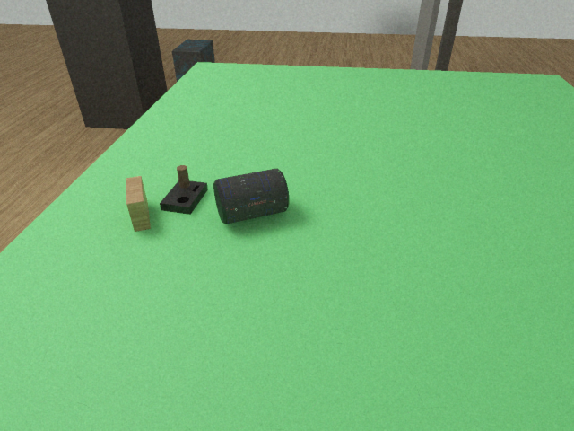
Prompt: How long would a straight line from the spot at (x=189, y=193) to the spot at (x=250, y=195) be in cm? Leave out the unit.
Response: 14

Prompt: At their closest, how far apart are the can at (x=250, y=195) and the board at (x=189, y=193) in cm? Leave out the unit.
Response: 4

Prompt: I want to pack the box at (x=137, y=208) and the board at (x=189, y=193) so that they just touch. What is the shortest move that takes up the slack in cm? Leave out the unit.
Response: 2

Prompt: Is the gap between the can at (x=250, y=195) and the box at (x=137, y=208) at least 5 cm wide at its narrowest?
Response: yes

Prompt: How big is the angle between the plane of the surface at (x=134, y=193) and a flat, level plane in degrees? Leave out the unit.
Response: 0

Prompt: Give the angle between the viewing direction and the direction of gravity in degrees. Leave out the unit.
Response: 54

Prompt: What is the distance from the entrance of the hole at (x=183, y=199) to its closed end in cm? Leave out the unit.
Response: 1

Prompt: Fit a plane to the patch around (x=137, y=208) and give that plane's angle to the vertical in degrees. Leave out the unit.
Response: 0

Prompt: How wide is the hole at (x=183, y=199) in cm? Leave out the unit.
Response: 2

